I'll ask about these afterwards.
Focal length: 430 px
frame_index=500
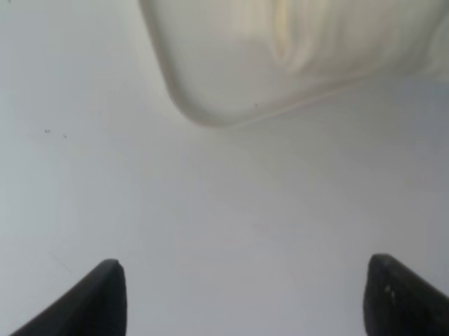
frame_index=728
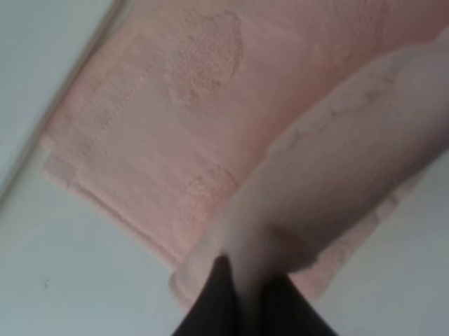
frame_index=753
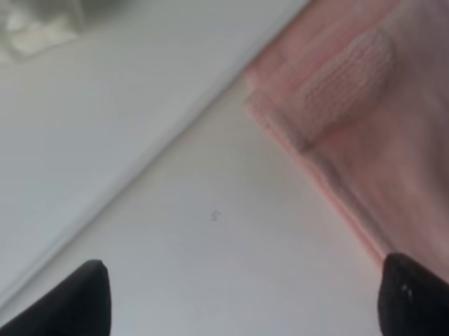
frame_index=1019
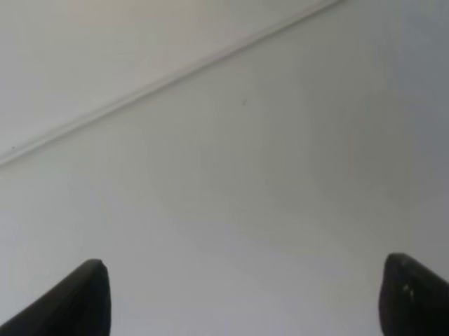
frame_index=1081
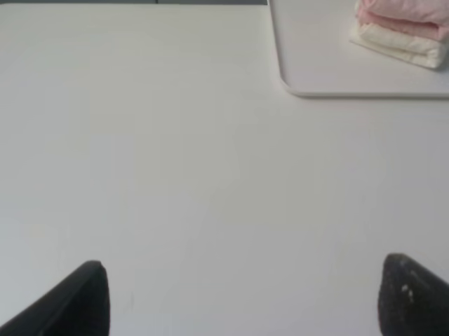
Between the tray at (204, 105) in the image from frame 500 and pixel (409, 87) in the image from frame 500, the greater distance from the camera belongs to pixel (409, 87) in the image from frame 500.
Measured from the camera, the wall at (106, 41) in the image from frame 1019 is 279mm away.
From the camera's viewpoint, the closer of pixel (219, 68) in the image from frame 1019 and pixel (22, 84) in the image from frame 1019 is pixel (22, 84) in the image from frame 1019.
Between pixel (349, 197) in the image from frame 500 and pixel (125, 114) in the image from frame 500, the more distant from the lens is pixel (349, 197) in the image from frame 500.
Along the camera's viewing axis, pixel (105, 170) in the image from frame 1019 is 270mm out.
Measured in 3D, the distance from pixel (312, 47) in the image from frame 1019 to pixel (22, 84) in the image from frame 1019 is 203mm.
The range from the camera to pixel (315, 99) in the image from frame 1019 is 320mm.
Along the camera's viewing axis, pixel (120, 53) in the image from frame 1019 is 281mm out.
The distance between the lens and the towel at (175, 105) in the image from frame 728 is 189mm.
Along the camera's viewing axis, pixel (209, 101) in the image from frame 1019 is 296mm out.
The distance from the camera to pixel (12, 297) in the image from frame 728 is 199mm.
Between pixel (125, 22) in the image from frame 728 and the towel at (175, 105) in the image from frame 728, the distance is 46mm.
